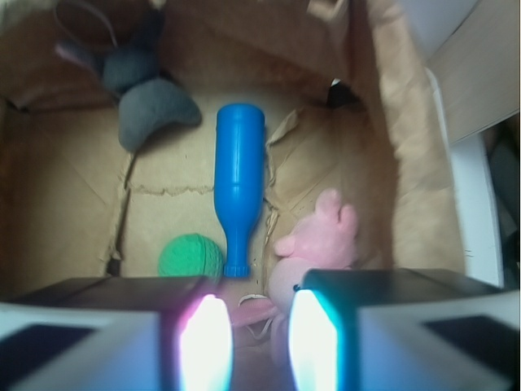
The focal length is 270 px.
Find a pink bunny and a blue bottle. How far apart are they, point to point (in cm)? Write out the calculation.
Pink bunny: pixel (321, 240), depth ≈ 17.5 cm
Blue bottle: pixel (239, 148), depth ≈ 18.5 cm
Gap across the image ≈ 8.2 cm
Depth gap = 18.5 − 17.5 = 1.0 cm
Total distance = √(gap across the image² + depth gap²) = √(8.2² + 1.0²) = 8.3 cm
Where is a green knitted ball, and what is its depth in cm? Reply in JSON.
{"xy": [192, 254], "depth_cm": 16.8}
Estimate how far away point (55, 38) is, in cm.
15.4
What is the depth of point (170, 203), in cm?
20.4
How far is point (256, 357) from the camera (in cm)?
17.7
